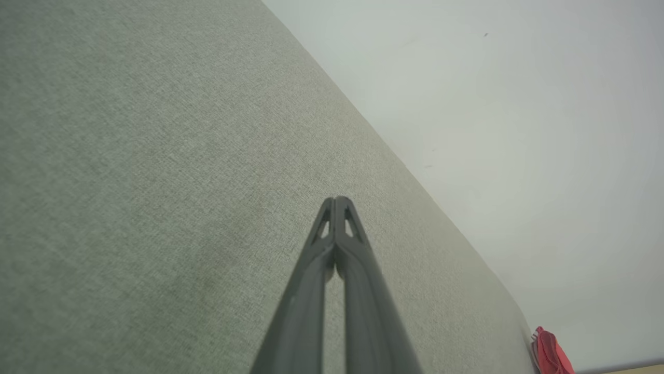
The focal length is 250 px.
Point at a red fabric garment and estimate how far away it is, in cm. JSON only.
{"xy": [556, 359], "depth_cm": 44.7}
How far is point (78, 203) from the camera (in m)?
0.11
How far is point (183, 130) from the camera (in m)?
0.16
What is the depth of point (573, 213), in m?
0.63
